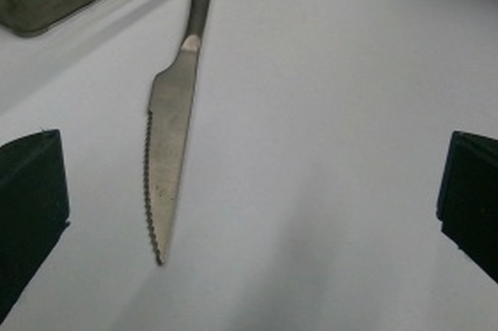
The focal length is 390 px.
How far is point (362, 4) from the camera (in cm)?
29.1
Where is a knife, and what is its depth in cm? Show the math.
Position in the image: (172, 92)
Endpoints: (150, 107), (190, 113)
Apparent size = √((190 - 150)² + (113 - 107)²) = 40 px
True size ≈ 1.9 cm
Depth = focal length × true size / apparent size = 390 × 1.9 / 40 = 18.5 cm
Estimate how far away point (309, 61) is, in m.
0.231
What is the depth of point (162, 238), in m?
0.140
